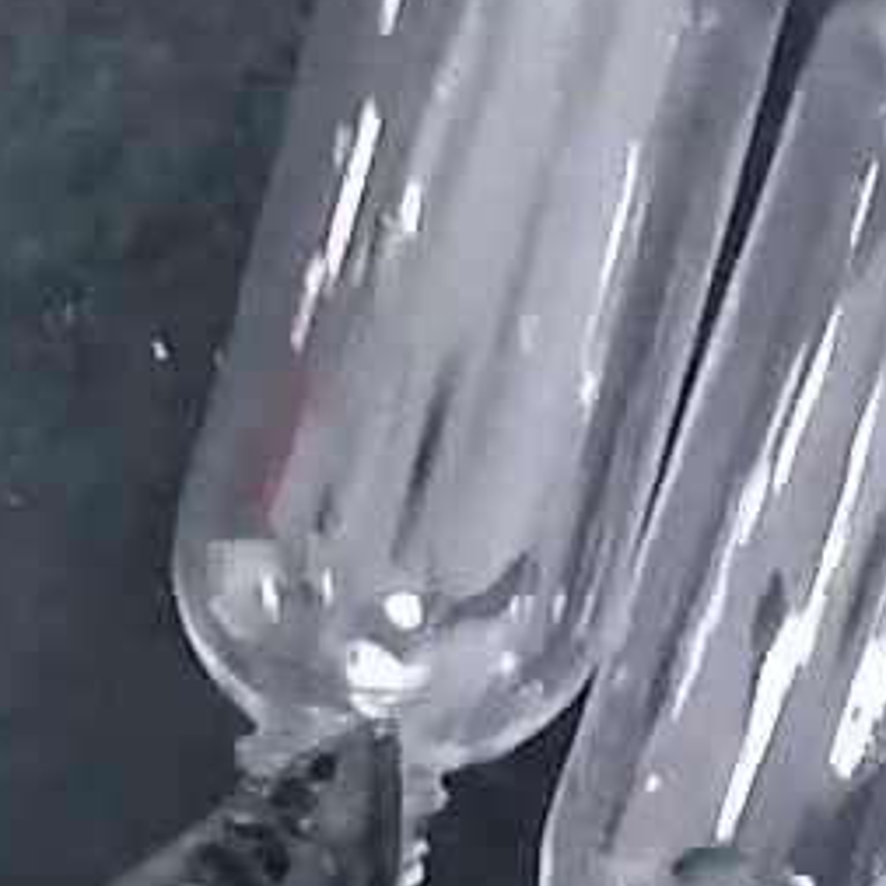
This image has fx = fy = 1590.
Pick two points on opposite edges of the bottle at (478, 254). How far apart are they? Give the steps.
Physical size ≈ 4.7 cm
Edges: (267, 197), (700, 314)
Size in pixels = √((700 - 267)² + (314 - 197)²) = 449 px
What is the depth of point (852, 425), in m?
0.142
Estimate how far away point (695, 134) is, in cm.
15.2
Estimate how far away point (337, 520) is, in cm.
14.7
